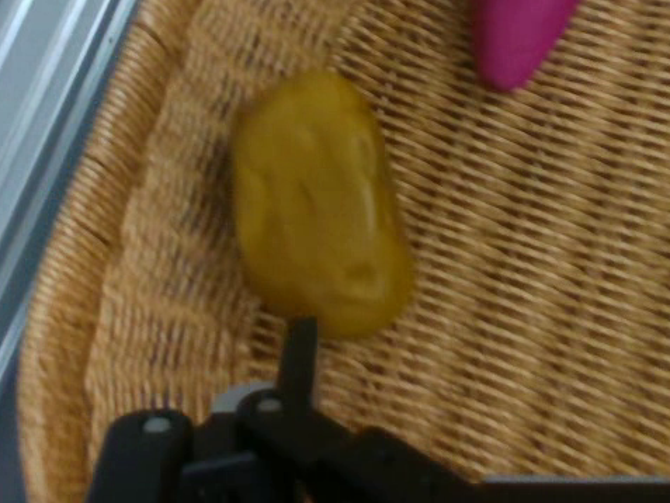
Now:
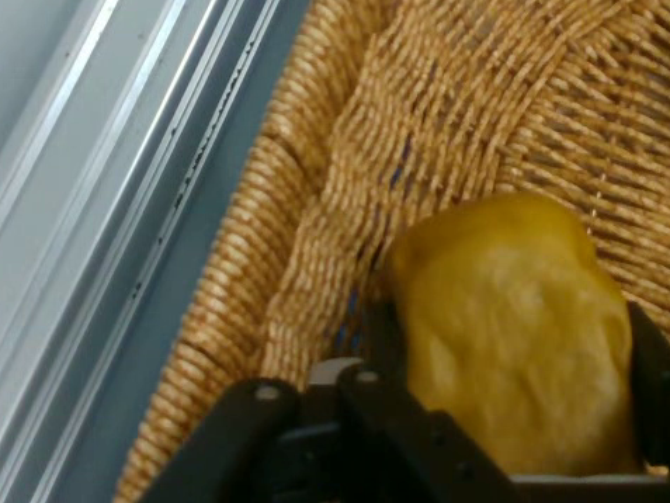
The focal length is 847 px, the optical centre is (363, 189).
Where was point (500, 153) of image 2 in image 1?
[328, 45]
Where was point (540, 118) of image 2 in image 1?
[355, 19]
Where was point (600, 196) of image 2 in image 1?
[392, 73]
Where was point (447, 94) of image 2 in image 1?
[287, 2]
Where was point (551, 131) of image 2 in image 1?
[362, 28]
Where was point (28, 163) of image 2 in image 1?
out of view
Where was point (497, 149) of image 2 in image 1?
[326, 42]
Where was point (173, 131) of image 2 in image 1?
[110, 39]
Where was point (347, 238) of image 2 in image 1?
[210, 102]
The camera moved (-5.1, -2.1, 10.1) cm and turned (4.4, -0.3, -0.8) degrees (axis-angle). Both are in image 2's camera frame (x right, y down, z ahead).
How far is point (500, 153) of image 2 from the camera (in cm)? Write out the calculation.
In image 1: (328, 45)
Lens distortion: small
Corrected for the turn = (328, 45) rotated by (-4.4, 0.3, 0.8) degrees = (334, 111)
Shift in x = 334 - 500 = -166 px
Pixels from centre = 334 - 363 = -29 px
Depth = (focal length × move right - pixels from centre × move ahead) / shift = (847 × (-5.1) - (-29) × 10.1) / (-166) = (-4319.7 - (-292.9)) / (-166) = -4026.8 / (-166) = 24.3 cm
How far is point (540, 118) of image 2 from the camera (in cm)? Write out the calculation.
In image 1: (355, 19)
Lens distortion: small
Corrected for the turn = (355, 19) rotated by (-4.4, 0.3, 0.8) degrees = (361, 86)
Shift in x = 361 - 540 = -179 px
Pixels from centre = 361 - 363 = -2 px
Depth = (focal length × move right - pixels from centre × move ahead) / shift = (847 × (-5.1) - (-2) × 10.1) / (-179) = (-4319.7 - (-20.2)) / (-179) = -4299.5 / (-179) = 24.0 cm
